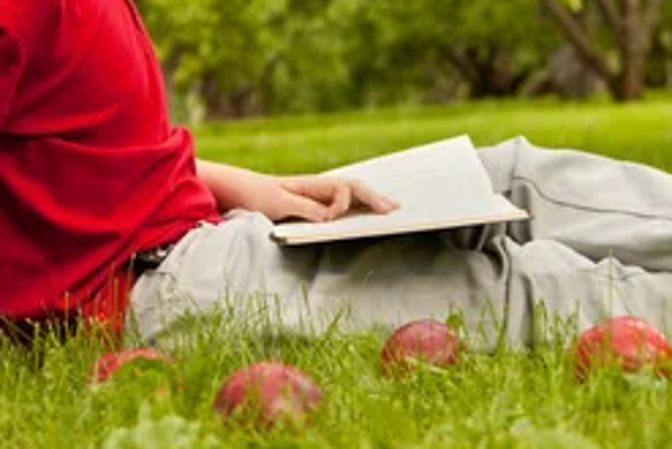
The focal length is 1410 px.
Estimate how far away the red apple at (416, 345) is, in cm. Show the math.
Endpoints: (381, 350), (463, 345)
Actual size: about 17.2 cm
Size in pixels = sqrt((463 - 381)^2 + (350 - 345)^2) = 82 px
Depth = focal length * actual size / size in pixels = 1410 * 17.2 / 82 = 295.8 cm
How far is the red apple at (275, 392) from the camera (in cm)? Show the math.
Endpoints: (222, 384), (320, 403)
Actual size: about 17.7 cm
Size in pixels = sqrt((320 - 222)^2 + (403 - 384)^2) = 100 px
Depth = focal length * actual size / size in pixels = 1410 * 17.7 / 100 = 249.6 cm
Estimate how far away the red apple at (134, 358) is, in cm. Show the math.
Endpoints: (93, 381), (167, 357)
Actual size: about 16.1 cm
Size in pixels = sqrt((167 - 93)^2 + (381 - 357)^2) = 78 px
Depth = focal length * actual size / size in pixels = 1410 * 16.1 / 78 = 291.0 cm
